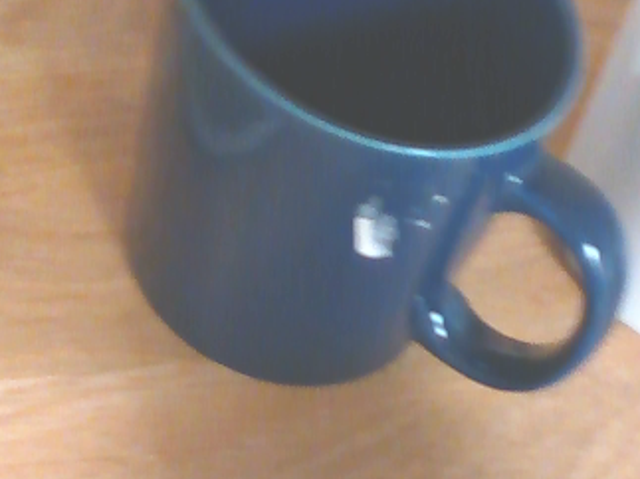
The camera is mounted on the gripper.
Q: Find the navy mug. Give the pixel, then the depth in centimetres.
A: (333,143), 23.4 cm
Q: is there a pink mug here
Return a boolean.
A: false
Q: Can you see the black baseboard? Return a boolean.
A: false
Q: At what distance from the camera does point (633,187) appear?
A: ~32.4 cm
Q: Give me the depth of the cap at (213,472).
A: not in frame
